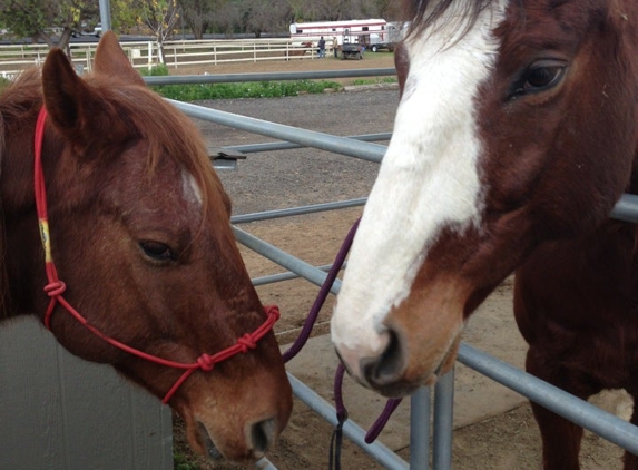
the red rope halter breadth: 0.26 m
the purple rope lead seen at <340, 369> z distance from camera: 1.51 m
